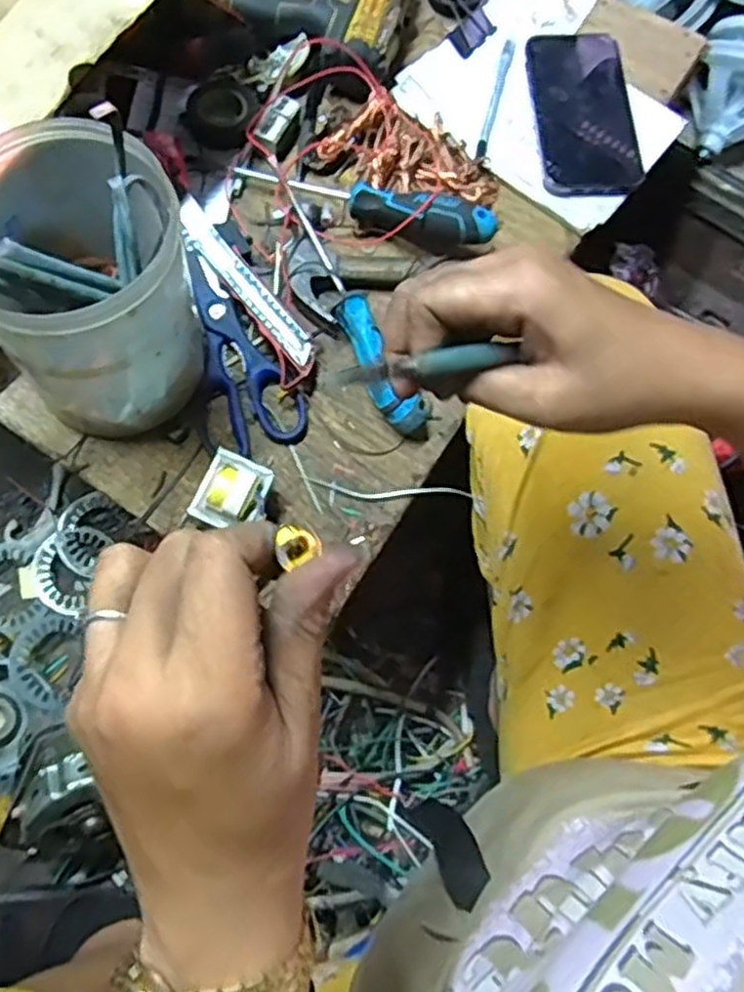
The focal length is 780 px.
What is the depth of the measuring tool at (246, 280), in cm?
59.3
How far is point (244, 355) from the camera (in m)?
0.578
